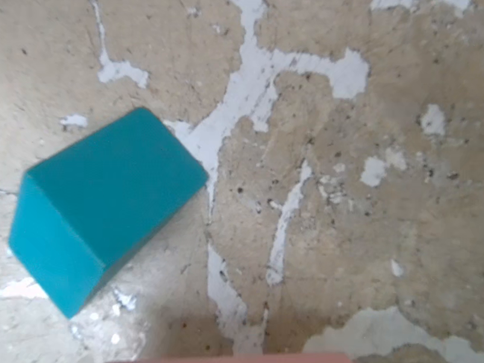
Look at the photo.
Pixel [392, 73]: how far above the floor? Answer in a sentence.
It's 0.000 m up.

